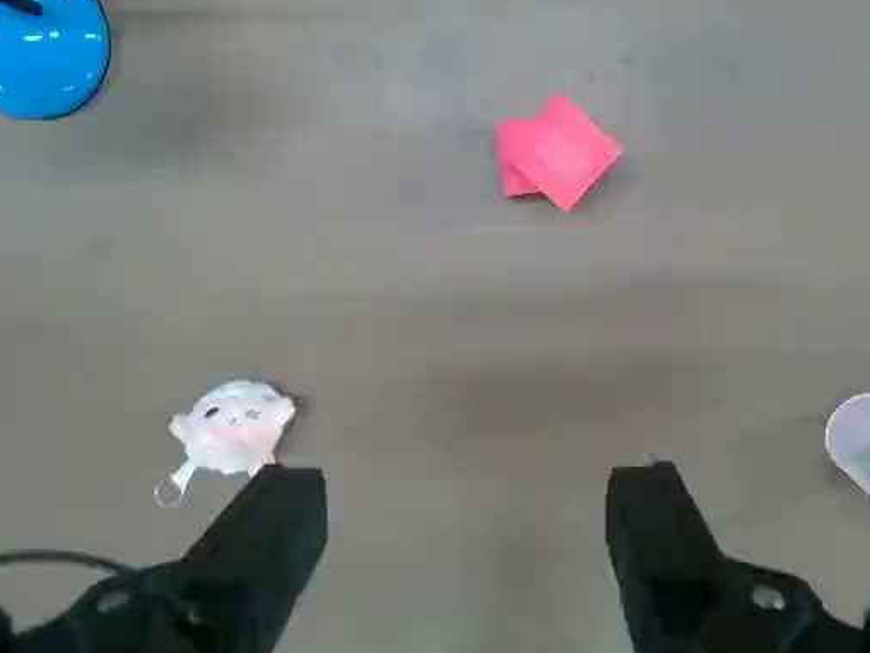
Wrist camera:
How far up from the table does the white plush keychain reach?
8.0 cm

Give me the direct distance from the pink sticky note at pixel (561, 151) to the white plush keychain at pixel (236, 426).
35.5 cm

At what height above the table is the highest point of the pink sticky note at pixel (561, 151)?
12.1 cm

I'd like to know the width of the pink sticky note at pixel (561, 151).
6.1 cm

